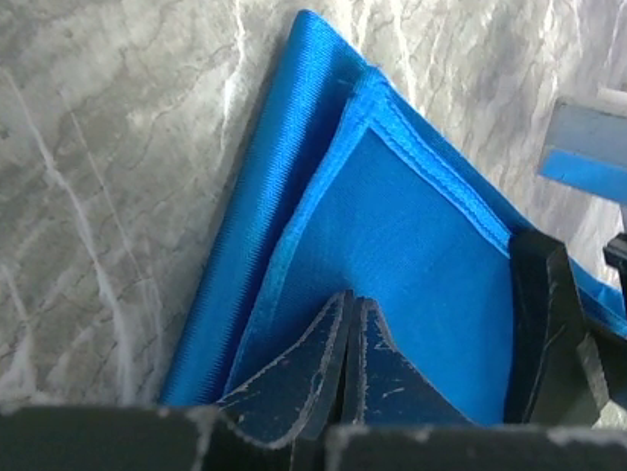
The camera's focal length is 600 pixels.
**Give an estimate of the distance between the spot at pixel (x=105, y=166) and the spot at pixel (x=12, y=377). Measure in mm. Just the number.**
38

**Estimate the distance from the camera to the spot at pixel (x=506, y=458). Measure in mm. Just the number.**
31

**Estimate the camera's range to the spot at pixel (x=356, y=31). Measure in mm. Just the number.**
147

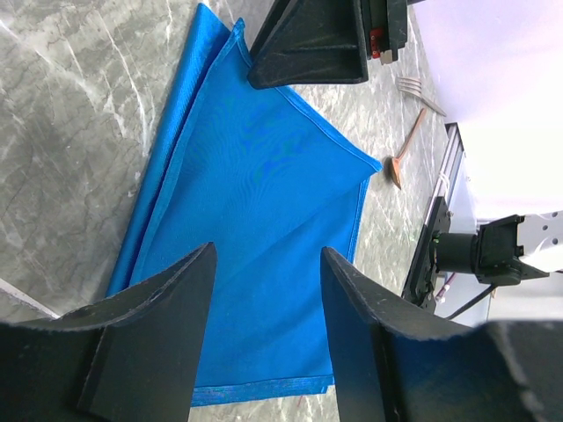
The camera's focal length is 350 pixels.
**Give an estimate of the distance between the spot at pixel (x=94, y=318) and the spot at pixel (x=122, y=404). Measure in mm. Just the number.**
18

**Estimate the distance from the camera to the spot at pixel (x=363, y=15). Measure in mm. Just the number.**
193

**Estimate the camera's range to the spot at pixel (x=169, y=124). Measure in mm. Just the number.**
204

